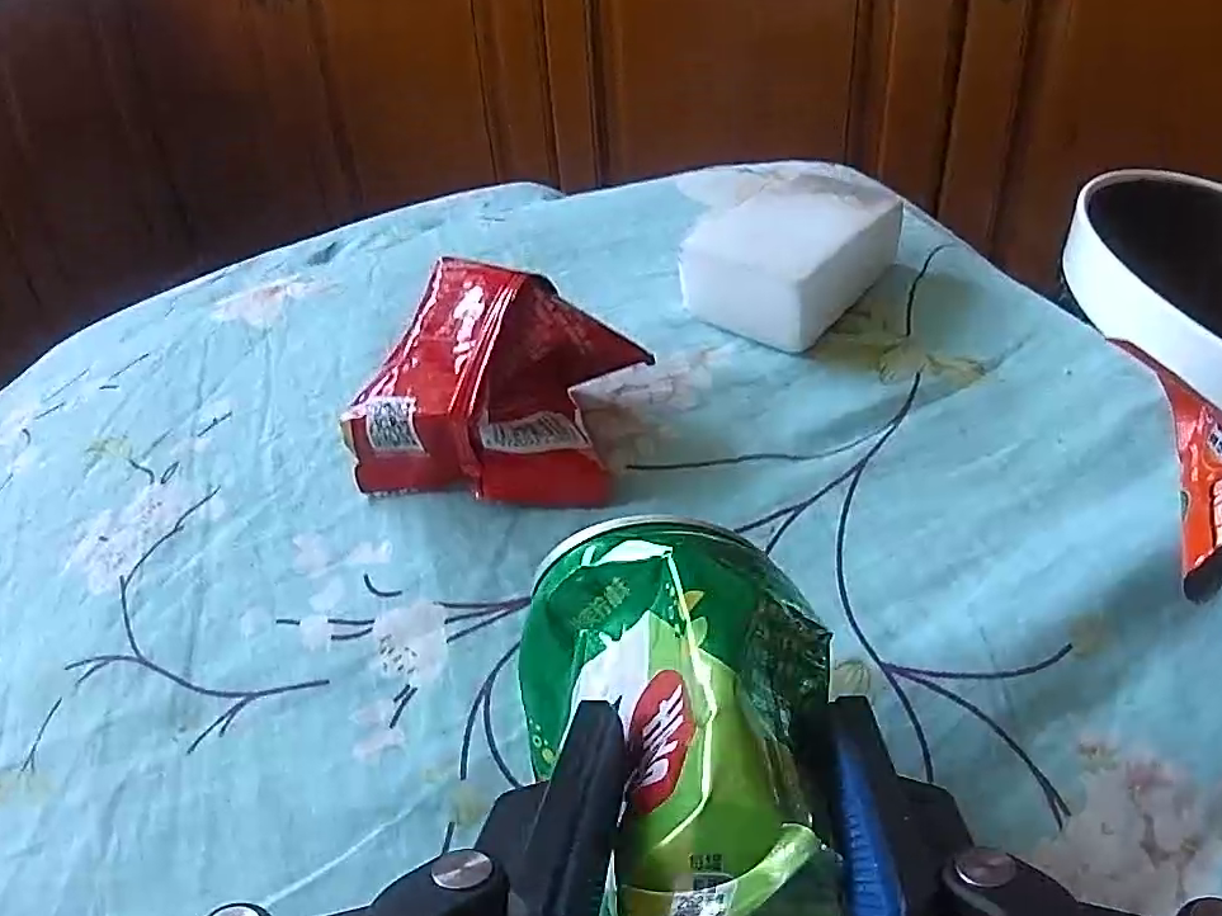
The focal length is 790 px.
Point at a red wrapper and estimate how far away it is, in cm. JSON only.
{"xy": [486, 404], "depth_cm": 19.4}
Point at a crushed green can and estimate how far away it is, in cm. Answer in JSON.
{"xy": [682, 669], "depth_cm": 11.0}
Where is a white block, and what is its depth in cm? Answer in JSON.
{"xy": [789, 264], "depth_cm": 23.5}
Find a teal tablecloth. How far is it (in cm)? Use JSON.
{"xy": [78, 607], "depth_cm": 18.2}
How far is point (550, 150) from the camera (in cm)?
85.2
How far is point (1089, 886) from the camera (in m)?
0.13
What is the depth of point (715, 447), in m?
0.22
